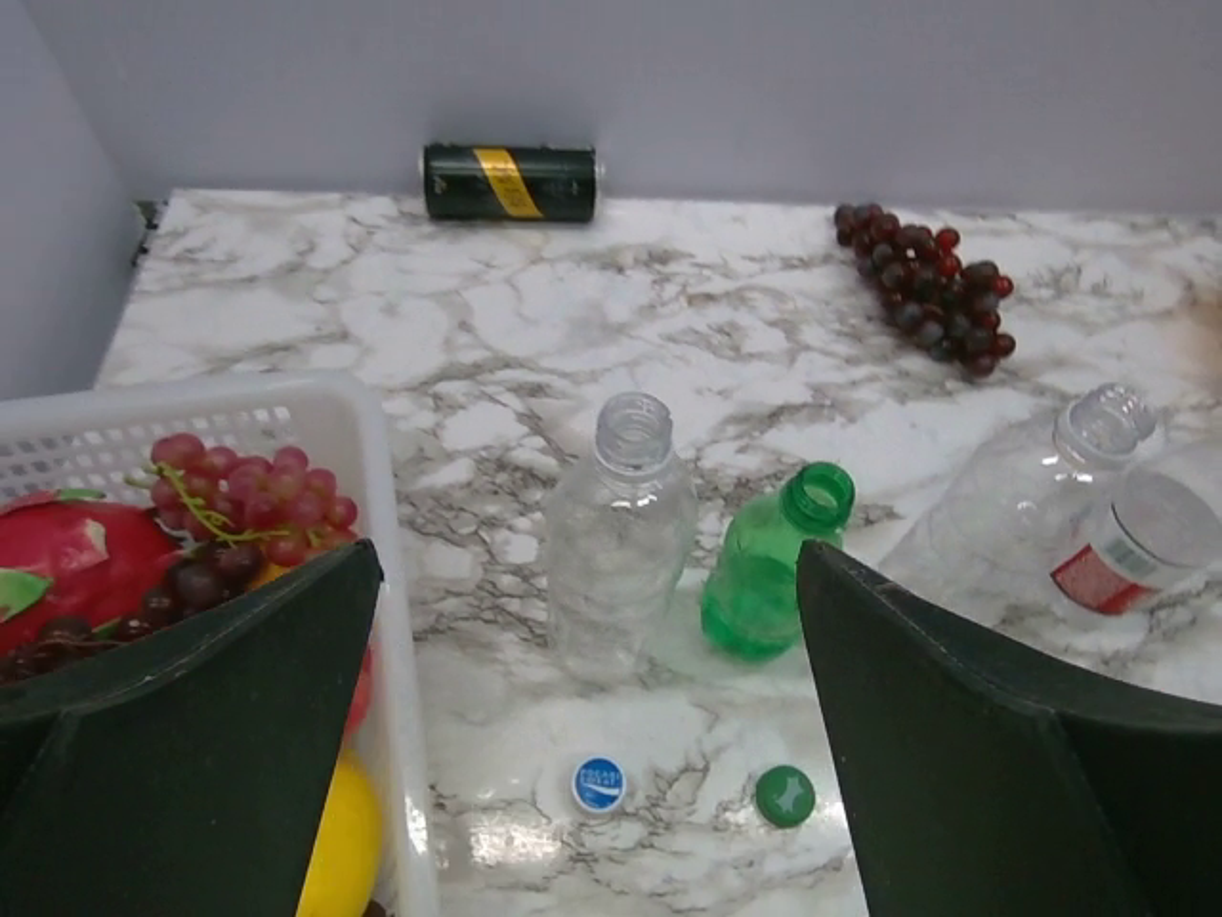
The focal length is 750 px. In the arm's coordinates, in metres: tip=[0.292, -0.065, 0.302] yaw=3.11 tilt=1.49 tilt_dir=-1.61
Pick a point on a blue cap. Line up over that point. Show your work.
Blue cap: pixel (600, 784)
Spot straight below the gripper: (554, 825)
Offset right in the image ≈ 0.022 m
Offset up in the image ≈ 0.018 m
Image right, in the arm's axes = (cos(yaw), sin(yaw)) = (cos(3.11), sin(3.11)) = (-1.000, 0.032)
Image up, in the arm's axes = (-sin(yaw), cos(yaw)) = (-0.032, -1.000)
Move = offset right · image right + offset up · image up = 0.022 · (-1.000, 0.032) + 0.018 · (-0.032, -1.000) = (-0.023, -0.017) m
Target = tip + move = (0.292, -0.065) + (-0.023, -0.017) = (0.269, -0.082) m
Distance to move = √((-0.023)² + (-0.017)²) = 0.029 m
Lined up before moving (within 0.02 m)? 0.029 ≥ 0.02, so no
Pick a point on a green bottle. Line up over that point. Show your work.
Green bottle: pixel (749, 606)
Spot straight below the gripper: (554, 825)
Offset right in the image ≈ 0.091 m
Offset up in the image ≈ 0.088 m
Image right, in the arm's axes = (cos(yaw), sin(yaw)) = (cos(3.11), sin(3.11)) = (-1.000, 0.032)
Image up, in the arm's axes = (-sin(yaw), cos(yaw)) = (-0.032, -1.000)
Move = offset right · image right + offset up · image up = 0.091 · (-1.000, 0.032) + 0.088 · (-0.032, -1.000) = (-0.094, -0.085) m
Target = tip + move = (0.292, -0.065) + (-0.094, -0.085) = (0.198, -0.150) m
Distance to move = √((-0.094)² + (-0.085)²) = 0.127 m
Lined up before moving (within 0.02 m)? 0.127 ≥ 0.02, so no
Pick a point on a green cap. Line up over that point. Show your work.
Green cap: pixel (783, 791)
Spot straight below the gripper: (554, 825)
Offset right in the image ≈ 0.119 m
Offset up in the image ≈ 0.016 m
Image right, in the arm's axes = (cos(yaw), sin(yaw)) = (cos(3.11), sin(3.11)) = (-1.000, 0.032)
Image up, in the arm's axes = (-sin(yaw), cos(yaw)) = (-0.032, -1.000)
Move = offset right · image right + offset up · image up = 0.119 · (-1.000, 0.032) + 0.016 · (-0.032, -1.000) = (-0.120, -0.012) m
Target = tip + move = (0.292, -0.065) + (-0.120, -0.012) = (0.172, -0.077) m
Distance to move = √((-0.120)² + (-0.012)²) = 0.121 m
Lined up before moving (within 0.02 m)? 0.121 ≥ 0.02, so no
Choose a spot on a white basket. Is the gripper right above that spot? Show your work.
White basket: pixel (90, 438)
Spot straight below the gripper: (554, 825)
Offset right in the image ≈ -0.249 m
Offset up in the image ≈ 0.161 m
Image right, in the arm's axes = (cos(yaw), sin(yaw)) = (cos(3.11), sin(3.11)) = (-1.000, 0.032)
Image up, in the arm's axes = (-sin(yaw), cos(yaw)) = (-0.032, -1.000)
Move = offset right · image right + offset up · image up = -0.249 · (-1.000, 0.032) + 0.161 · (-0.032, -1.000) = (0.244, -0.169) m
Target = tip + move = (0.292, -0.065) + (0.244, -0.169) = (0.536, -0.234) m
Distance to move = √(0.244² + (-0.169)²) = 0.297 m
Lined up (within 0.02 m)? 0.297 ≥ 0.02, so no
